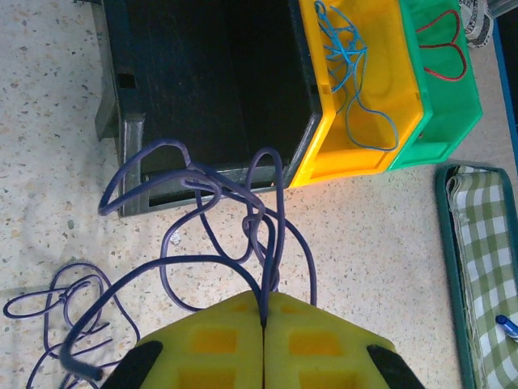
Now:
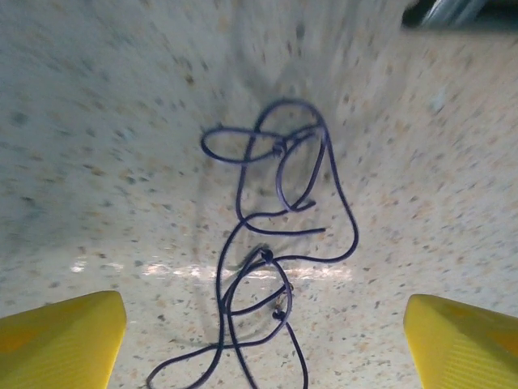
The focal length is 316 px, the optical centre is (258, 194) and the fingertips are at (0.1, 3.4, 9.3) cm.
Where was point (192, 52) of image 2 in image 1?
out of view
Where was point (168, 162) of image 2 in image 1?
out of view
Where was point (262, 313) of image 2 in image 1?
out of view
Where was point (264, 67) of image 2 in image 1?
[49, 250]
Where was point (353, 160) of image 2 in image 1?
[129, 288]
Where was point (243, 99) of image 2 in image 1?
[38, 272]
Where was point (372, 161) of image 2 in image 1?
[144, 284]
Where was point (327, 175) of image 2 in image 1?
[113, 302]
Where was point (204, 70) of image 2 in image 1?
[4, 263]
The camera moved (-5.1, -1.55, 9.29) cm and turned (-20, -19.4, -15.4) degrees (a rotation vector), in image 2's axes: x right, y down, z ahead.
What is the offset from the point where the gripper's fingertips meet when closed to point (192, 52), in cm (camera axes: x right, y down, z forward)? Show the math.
Match in image 1: out of view, so can't triangulate
Depth by eye ~ 10.2 cm
Right of the camera = (x - centre x) * depth / focal length = (192 - 258) * 10.2 / 316 = -2.1 cm
Down from the camera = (y - centre y) * depth / focal length = (52 - 194) * 10.2 / 316 = -4.6 cm
From the fingertips = (right, down, depth) - fingertips = (-2.1, -4.6, 10.2) - (0.1, 3.4, 9.3) = (-2.2, -8.0, 0.9) cm
If I closed now, would that point be between the fingertips? no
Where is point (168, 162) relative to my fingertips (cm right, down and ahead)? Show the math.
Match in image 1: out of view, so can't triangulate
Depth by eye ~ 11.1 cm
Right of the camera = (x - centre x) * depth / focal length = (168 - 258) * 11.1 / 316 = -3.2 cm
Down from the camera = (y - centre y) * depth / focal length = (162 - 194) * 11.1 / 316 = -1.1 cm
From the fingertips = (right, down, depth) - fingertips = (-3.2, -1.1, 11.1) - (0.1, 3.4, 9.3) = (-3.3, -4.5, 1.8) cm
If I closed now, would that point be between the fingertips? no
